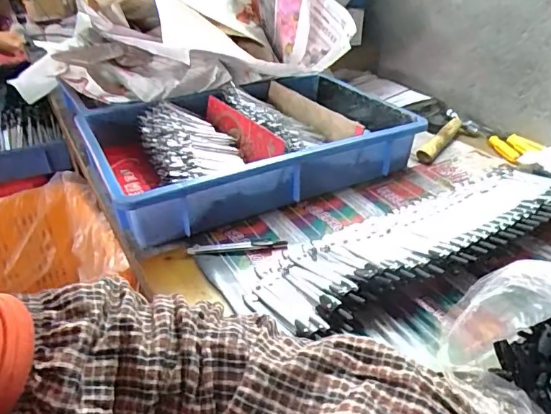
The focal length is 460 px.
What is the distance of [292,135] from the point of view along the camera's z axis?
605 mm

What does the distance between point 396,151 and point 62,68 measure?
1.766 feet

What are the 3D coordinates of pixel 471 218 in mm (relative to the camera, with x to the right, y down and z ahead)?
(216, 13, 509)

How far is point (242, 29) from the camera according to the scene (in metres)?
0.82

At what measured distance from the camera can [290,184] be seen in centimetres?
57.7

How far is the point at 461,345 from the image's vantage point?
0.42 m

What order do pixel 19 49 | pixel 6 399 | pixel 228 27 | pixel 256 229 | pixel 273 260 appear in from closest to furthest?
pixel 6 399
pixel 273 260
pixel 256 229
pixel 228 27
pixel 19 49

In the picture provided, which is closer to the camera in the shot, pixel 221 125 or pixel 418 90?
pixel 221 125

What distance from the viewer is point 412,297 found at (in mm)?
460

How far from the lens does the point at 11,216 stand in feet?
2.87

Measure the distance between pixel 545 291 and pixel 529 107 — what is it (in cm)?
48.8

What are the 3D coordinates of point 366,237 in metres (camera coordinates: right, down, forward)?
(0.099, 0.034, 0.506)

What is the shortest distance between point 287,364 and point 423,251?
26.2 cm

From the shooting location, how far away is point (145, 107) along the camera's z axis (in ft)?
2.32

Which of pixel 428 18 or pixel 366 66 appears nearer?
pixel 428 18

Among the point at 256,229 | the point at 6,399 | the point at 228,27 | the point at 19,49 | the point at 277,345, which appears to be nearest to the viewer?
the point at 6,399

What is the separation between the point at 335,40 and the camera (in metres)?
0.72

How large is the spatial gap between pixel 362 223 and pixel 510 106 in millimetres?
383

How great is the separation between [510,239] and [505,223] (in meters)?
0.03

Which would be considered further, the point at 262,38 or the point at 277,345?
the point at 262,38

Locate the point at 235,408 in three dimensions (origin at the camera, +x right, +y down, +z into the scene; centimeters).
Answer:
(-2.0, 10.4, 23.8)

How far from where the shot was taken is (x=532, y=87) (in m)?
0.71

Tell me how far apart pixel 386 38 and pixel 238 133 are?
45.2 centimetres
